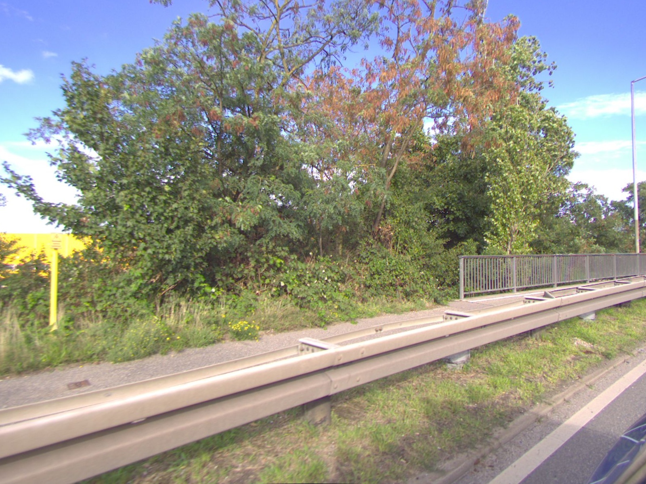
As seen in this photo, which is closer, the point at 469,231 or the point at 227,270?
the point at 227,270

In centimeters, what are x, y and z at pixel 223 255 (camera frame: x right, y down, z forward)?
(-183, 24, 730)

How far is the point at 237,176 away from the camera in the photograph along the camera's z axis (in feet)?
26.6

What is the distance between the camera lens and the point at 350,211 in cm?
868

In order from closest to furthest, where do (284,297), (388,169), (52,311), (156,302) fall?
(52,311) < (156,302) < (284,297) < (388,169)

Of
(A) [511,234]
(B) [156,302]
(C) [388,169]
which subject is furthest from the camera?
(A) [511,234]

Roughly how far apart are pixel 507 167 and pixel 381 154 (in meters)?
3.79

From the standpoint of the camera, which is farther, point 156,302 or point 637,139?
point 637,139

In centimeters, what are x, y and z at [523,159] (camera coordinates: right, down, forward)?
(586, -232, 1185)

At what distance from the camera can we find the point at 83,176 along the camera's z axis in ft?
19.2

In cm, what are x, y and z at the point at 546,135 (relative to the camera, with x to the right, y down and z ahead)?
(701, -320, 1272)

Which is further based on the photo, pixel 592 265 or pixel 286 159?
pixel 592 265

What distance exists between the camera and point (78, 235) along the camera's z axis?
572 centimetres

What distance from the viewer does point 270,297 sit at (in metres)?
7.74

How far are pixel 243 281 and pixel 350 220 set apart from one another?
3.26 m

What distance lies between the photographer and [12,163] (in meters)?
5.41

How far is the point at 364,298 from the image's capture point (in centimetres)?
880

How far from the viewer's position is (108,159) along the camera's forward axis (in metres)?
5.49

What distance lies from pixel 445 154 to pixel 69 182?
15.6m

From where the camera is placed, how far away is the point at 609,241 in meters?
19.5

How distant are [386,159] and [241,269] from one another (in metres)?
5.20

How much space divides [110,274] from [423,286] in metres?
6.94

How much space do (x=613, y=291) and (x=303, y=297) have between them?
5170 millimetres
